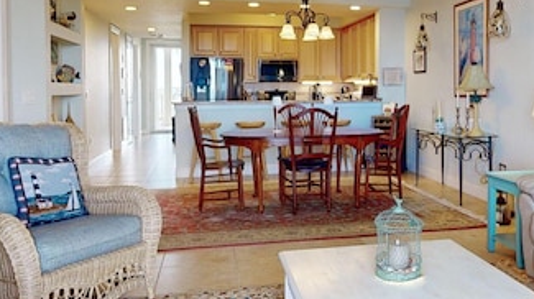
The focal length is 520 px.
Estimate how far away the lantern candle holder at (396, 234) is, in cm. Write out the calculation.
Endpoints: (398, 196), (398, 282)
Real size ≈ 33.0 cm
Size in the image = 282 - 196 = 86 px
Distance = focal length · real size / size in the image = 520 · 33.0 / 86 = 199.5 cm
